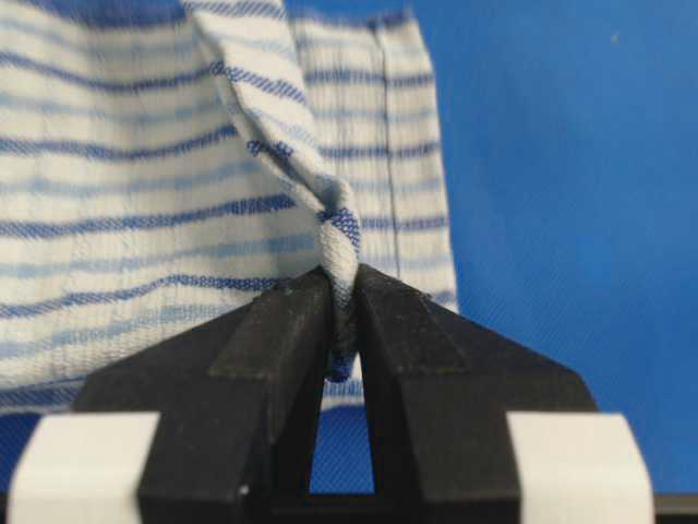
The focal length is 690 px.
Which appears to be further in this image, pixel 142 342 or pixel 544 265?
pixel 544 265

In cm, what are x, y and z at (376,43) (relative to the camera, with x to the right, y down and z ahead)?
(1.3, -7.1, 23.1)

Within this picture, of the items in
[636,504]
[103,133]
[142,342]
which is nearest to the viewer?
[636,504]

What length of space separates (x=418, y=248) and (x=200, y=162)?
71 millimetres

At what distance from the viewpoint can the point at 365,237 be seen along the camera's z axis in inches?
8.23

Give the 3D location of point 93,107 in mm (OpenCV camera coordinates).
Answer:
(-76, -47, 216)

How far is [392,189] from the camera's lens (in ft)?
0.71

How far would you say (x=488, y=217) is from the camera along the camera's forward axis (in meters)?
0.23

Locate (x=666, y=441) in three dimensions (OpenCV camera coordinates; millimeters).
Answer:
(42, 23, 88)

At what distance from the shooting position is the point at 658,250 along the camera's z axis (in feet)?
0.78

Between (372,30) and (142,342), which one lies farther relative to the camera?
(372,30)

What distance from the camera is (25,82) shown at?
0.21 metres

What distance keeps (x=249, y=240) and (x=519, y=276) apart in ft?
0.29

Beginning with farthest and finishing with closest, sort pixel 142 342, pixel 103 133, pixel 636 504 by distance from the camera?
pixel 103 133
pixel 142 342
pixel 636 504

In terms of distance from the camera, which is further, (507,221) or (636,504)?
(507,221)

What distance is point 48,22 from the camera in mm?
217

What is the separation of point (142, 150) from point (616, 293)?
160 mm

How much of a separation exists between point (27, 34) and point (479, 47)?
15.6cm

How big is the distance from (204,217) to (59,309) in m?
0.05

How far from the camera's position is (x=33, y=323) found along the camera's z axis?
0.622ft

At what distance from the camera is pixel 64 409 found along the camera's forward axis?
0.305 feet

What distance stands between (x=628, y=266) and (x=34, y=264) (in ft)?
0.62

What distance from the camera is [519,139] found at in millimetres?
246
